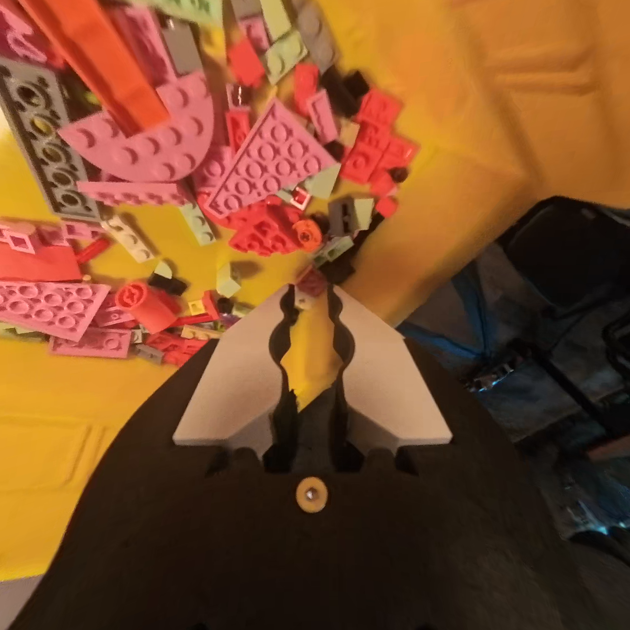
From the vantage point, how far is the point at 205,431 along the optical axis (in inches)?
2.56

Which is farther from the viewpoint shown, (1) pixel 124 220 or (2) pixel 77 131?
(1) pixel 124 220

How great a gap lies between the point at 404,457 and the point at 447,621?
0.089 feet

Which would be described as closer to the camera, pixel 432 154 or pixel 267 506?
pixel 267 506

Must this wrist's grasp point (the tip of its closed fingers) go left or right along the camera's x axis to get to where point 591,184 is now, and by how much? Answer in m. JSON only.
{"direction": "right", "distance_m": 0.078}

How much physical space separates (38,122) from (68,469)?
0.429 ft

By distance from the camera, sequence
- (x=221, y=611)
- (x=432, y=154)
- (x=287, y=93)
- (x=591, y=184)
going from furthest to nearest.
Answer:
1. (x=432, y=154)
2. (x=287, y=93)
3. (x=591, y=184)
4. (x=221, y=611)

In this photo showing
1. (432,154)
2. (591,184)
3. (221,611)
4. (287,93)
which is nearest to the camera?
(221,611)

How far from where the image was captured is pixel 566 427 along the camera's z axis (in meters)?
2.69

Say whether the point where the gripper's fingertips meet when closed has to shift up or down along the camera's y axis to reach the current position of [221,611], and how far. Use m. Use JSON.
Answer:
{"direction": "down", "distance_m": 0.057}

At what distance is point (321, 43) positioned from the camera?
89 millimetres

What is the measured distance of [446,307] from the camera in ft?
4.29

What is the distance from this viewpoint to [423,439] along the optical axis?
6.4cm

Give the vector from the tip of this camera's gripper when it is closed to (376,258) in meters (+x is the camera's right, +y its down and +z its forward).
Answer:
(0.032, -0.015, -0.013)

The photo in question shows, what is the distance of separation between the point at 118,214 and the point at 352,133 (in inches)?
4.04

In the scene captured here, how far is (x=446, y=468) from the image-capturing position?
58mm

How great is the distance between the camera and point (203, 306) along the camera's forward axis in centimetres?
15.0

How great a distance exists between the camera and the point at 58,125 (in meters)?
0.08

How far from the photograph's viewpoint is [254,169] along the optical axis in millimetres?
105

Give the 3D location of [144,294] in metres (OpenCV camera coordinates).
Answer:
(-0.083, -0.010, 0.128)

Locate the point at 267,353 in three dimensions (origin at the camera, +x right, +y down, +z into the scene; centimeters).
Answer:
(-1.6, 1.3, 8.9)

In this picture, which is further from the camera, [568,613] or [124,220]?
[124,220]

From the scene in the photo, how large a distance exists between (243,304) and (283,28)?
119mm

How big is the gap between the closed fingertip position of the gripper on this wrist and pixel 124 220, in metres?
0.09

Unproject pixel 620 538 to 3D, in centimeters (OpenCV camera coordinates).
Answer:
(28.0, 20.5, 24.2)

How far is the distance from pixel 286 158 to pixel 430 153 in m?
0.07

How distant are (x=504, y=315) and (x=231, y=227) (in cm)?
180.7
